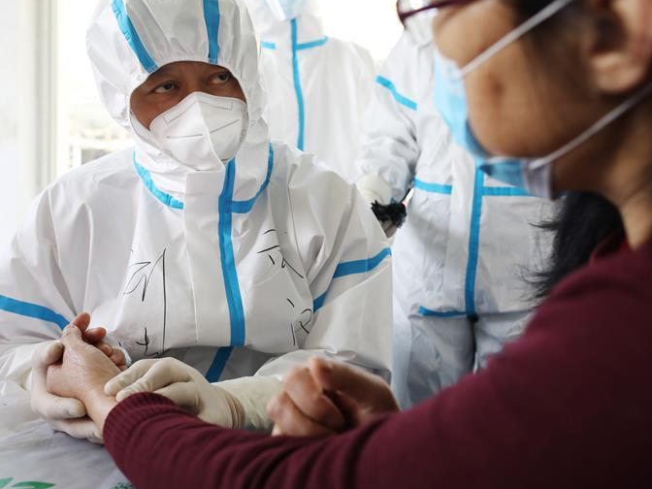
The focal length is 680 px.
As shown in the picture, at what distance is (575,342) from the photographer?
447mm

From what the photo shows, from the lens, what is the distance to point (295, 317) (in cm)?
125

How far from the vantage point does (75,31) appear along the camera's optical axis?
3.20 meters

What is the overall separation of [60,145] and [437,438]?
3076 millimetres

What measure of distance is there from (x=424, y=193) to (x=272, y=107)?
31.7 inches

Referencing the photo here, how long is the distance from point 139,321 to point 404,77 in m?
1.18

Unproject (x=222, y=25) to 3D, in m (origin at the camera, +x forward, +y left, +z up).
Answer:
(1.30, 0.20, 0.42)

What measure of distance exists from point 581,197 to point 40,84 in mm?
2880

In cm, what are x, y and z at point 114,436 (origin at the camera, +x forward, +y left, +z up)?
(71, 23, -20)

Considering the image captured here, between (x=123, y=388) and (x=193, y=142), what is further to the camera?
(x=193, y=142)

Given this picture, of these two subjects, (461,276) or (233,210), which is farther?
(461,276)

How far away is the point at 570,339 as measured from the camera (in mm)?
451

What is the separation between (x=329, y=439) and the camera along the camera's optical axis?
58 cm

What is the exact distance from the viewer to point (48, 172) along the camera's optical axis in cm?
315

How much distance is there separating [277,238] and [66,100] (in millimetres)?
2322

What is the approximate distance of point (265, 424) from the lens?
998 mm

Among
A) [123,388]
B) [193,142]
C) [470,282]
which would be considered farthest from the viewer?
[470,282]

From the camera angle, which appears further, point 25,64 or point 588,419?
point 25,64

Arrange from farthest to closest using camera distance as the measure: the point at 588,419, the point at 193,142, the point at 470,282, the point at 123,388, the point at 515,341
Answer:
the point at 470,282 → the point at 193,142 → the point at 123,388 → the point at 515,341 → the point at 588,419

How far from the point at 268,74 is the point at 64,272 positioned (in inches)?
54.8

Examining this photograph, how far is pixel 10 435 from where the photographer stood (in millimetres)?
868

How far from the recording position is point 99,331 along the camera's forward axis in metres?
1.04

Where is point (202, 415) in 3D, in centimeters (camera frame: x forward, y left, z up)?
(92, 17, -23)
